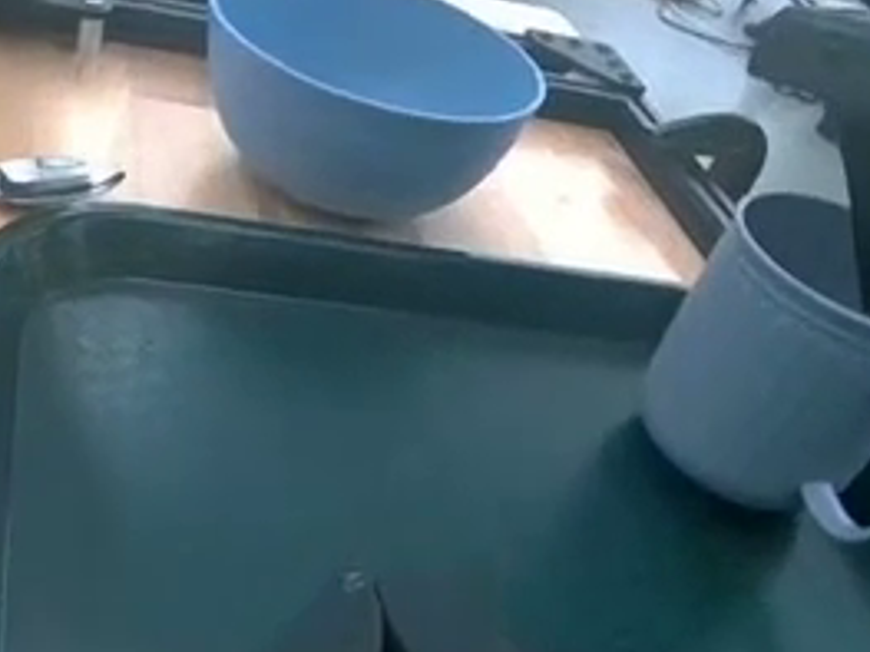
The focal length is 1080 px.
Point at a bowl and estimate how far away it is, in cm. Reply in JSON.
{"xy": [332, 94], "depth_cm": 40.5}
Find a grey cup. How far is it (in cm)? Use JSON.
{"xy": [788, 378], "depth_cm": 36.4}
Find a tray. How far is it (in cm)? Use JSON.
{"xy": [266, 408], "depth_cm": 37.2}
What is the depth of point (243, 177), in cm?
48.9
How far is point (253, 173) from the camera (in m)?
0.493
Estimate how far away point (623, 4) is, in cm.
364.7
